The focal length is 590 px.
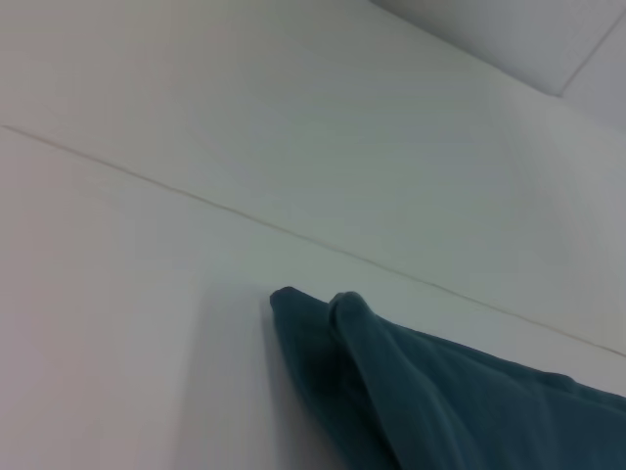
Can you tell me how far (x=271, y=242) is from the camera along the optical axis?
13.05 inches

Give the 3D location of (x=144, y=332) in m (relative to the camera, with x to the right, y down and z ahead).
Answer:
(-0.067, 0.038, 0.247)

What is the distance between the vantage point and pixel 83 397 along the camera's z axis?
0.214m

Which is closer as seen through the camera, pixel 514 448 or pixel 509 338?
pixel 514 448

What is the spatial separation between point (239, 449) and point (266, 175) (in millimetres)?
193

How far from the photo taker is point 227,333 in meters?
0.268

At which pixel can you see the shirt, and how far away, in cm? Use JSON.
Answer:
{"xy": [439, 392], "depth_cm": 29.3}

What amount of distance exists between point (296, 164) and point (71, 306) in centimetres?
20.6

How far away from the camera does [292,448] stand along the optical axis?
0.786 feet

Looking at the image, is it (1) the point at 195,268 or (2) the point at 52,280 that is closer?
(2) the point at 52,280

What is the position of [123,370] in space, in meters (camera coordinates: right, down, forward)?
(-0.070, 0.050, 0.230)

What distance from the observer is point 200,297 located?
10.86 inches

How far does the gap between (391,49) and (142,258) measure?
0.529 metres

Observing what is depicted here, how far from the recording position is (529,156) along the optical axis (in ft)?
2.185

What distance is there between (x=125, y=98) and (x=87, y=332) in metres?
0.181

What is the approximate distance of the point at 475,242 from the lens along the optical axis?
0.451m

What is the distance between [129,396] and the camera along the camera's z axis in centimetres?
22.3

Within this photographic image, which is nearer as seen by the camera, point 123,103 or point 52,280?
point 52,280
